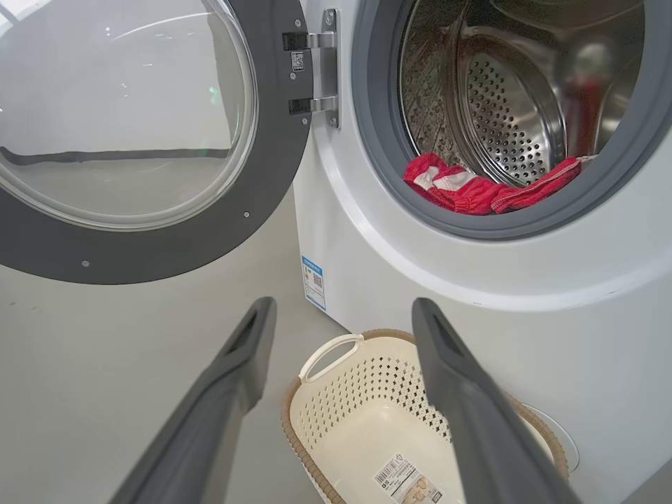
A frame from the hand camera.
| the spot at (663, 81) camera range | 22.4 centimeters |
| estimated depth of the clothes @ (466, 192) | 42.1 centimeters |
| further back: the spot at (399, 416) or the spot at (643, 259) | the spot at (399, 416) |
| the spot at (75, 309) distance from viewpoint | 73.7 centimeters |
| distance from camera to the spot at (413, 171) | 44.3 centimeters |
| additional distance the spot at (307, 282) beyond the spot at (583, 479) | 32.7 centimeters |
